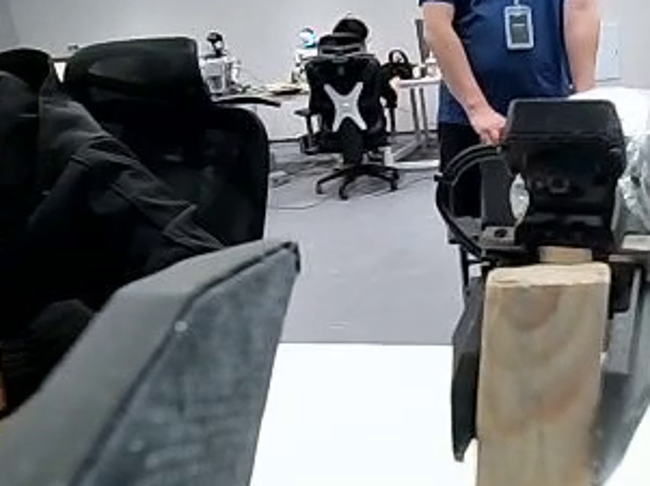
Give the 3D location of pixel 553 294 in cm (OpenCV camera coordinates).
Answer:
(6.8, 1.6, 18.7)

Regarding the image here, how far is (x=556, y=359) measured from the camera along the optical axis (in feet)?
0.63

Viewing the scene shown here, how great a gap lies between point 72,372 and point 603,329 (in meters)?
0.17

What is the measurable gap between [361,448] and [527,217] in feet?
0.95

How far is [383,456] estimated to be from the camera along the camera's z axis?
1.603ft

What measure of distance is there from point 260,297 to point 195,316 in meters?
0.02

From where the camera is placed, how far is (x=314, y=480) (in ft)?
1.57

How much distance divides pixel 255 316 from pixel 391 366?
0.53 m

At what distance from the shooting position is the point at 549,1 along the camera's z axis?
4.296 feet

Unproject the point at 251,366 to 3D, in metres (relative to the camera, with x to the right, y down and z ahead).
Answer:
(-0.009, 0.015, 0.088)

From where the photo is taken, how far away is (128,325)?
7.3 centimetres

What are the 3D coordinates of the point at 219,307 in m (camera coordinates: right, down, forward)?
(-0.012, 0.007, 0.079)

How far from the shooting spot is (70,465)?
0.06 meters

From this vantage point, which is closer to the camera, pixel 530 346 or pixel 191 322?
pixel 191 322

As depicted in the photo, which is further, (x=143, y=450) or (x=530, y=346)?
(x=530, y=346)

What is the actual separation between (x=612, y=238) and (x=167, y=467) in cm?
22.8

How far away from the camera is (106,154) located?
0.77 meters

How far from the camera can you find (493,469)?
0.691 ft

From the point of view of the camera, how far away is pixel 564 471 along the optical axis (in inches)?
8.02
